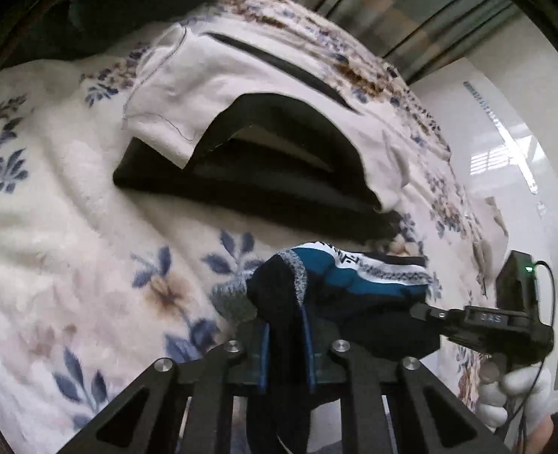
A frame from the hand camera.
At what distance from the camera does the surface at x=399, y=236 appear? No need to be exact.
31 cm.
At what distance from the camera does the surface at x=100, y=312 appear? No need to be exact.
12 cm.
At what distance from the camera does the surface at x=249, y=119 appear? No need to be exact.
18 cm.
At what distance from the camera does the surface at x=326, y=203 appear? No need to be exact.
22 cm.
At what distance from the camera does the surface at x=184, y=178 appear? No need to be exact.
17 cm.
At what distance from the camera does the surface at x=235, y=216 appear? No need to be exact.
20 cm.
